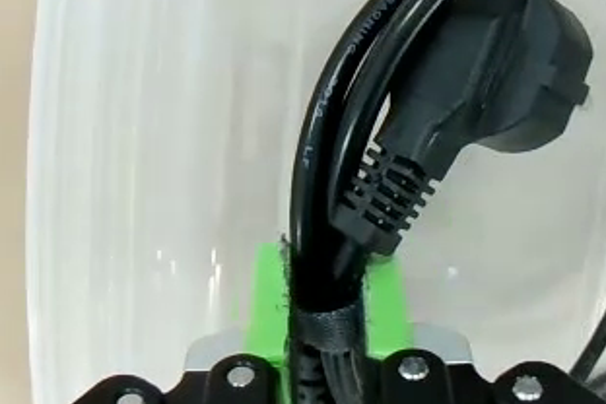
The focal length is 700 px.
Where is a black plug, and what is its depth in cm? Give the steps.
Location: (494, 74)
Edges: (341, 231), (565, 7)
Size in pixels = sqrt((565 - 341)^2 + (231 - 7)^2) = 317 px
True size: about 6.2 cm
Depth = focal length * true size / size in pixels = 700 * 6.2 / 317 = 13.7 cm
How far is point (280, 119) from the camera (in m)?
0.236
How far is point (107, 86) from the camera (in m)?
0.232
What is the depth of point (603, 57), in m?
0.238
